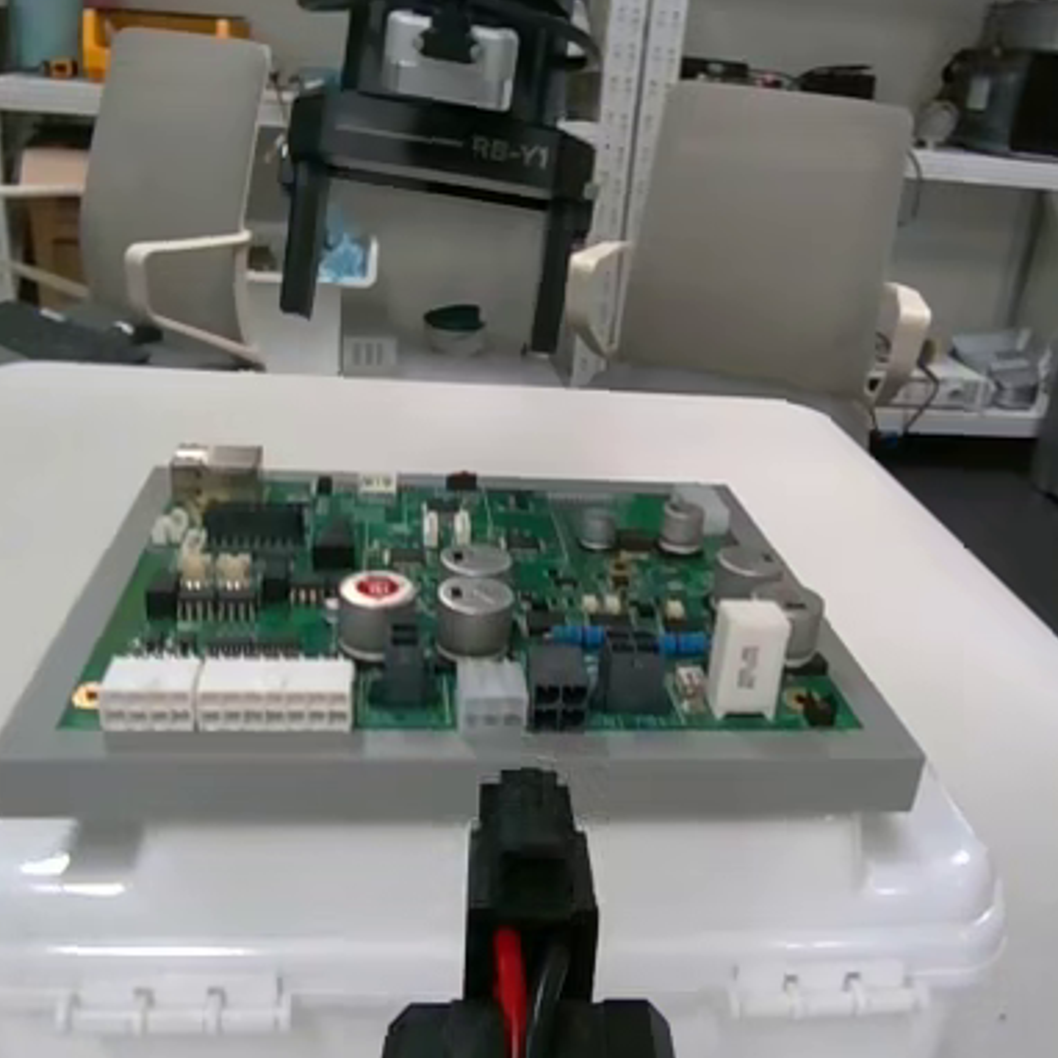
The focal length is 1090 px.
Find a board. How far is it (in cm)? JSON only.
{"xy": [452, 616], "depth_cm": 25.3}
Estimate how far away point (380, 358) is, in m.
2.623
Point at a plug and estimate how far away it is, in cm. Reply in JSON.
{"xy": [535, 884], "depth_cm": 11.9}
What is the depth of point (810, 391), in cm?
199.2
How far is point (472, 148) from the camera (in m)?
0.396
